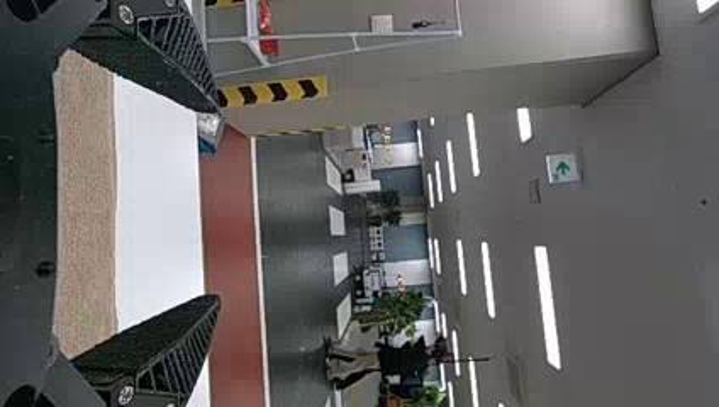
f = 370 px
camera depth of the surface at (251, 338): 9.4 ft.
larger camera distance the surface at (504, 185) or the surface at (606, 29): The surface at (504, 185).
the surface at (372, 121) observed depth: 9.4 ft.
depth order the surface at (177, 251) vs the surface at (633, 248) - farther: The surface at (633, 248).
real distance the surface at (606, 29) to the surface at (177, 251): 8.2 ft.
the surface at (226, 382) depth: 7.9 ft.
